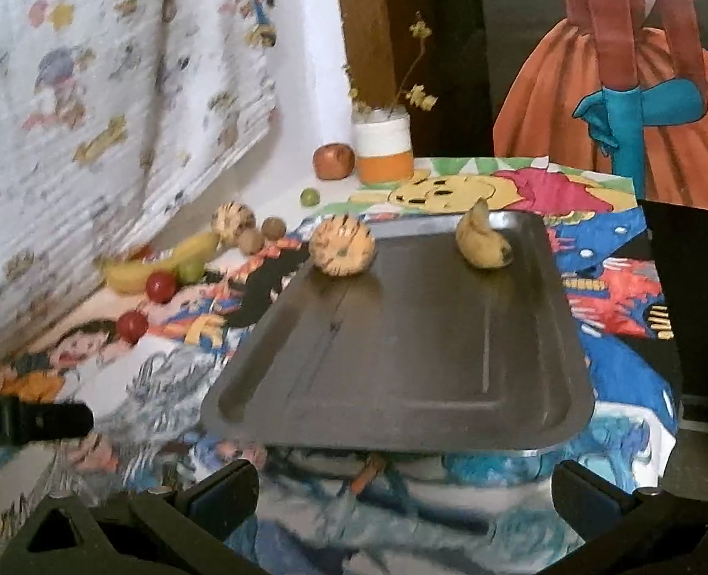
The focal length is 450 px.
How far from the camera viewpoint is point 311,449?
0.22 meters

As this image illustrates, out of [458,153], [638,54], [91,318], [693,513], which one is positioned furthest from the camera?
[458,153]

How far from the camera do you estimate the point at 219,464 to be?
0.692 feet

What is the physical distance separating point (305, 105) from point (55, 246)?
487 millimetres

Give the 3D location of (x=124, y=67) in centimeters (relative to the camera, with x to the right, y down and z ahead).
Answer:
(-24.3, -23.8, 39.6)

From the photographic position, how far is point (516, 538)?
0.15 m

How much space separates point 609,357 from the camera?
229 millimetres

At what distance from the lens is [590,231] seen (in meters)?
0.38

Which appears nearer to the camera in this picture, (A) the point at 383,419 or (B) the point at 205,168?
(A) the point at 383,419

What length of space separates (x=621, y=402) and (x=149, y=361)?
0.30 metres

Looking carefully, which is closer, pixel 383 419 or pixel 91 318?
pixel 383 419

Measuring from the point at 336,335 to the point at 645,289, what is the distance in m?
0.23

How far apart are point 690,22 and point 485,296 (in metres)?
0.74

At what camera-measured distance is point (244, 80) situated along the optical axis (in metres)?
0.56

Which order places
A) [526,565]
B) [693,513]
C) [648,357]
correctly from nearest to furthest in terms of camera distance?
[693,513], [526,565], [648,357]

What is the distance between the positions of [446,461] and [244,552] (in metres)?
0.10

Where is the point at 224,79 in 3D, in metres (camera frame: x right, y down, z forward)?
(-0.165, -0.264, 0.515)

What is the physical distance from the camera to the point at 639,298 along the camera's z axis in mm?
284

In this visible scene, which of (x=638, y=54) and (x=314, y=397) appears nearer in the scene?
(x=314, y=397)

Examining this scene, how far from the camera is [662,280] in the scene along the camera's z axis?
79.5cm

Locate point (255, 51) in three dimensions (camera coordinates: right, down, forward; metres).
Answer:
(-0.142, -0.328, 0.559)

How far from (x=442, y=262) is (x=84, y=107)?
0.38m

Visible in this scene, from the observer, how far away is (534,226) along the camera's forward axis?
37.5cm
